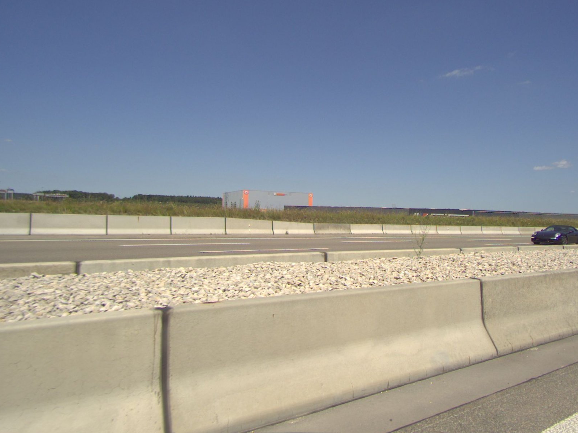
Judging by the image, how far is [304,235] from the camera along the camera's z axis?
24.7m

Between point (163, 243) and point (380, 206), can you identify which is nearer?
point (163, 243)

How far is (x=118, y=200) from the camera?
2483cm

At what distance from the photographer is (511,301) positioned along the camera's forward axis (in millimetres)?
4396

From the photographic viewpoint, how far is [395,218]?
1400 inches

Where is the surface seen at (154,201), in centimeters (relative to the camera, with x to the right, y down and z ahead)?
(-980, -107, 2622)

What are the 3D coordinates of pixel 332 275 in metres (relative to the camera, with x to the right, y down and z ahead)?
(0.53, 0.68, 4.23)

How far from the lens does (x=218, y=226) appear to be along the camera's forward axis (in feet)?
78.2

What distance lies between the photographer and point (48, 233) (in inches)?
740

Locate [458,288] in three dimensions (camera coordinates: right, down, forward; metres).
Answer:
(1.91, 0.78, 3.95)

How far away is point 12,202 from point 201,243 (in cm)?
1387

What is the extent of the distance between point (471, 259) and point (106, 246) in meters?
12.9

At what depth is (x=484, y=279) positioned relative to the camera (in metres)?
4.13

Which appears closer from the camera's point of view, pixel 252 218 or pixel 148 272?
pixel 148 272

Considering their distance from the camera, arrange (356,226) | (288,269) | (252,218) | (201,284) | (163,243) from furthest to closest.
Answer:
(356,226), (252,218), (163,243), (288,269), (201,284)

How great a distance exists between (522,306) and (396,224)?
28.0 meters

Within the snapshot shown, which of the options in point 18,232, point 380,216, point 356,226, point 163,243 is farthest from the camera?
point 380,216

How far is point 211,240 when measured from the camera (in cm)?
1769

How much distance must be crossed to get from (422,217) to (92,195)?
3081cm

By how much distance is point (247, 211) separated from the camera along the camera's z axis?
2843cm

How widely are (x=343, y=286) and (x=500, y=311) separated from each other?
6.85ft

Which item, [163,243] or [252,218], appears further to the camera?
[252,218]

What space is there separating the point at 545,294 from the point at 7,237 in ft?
67.5
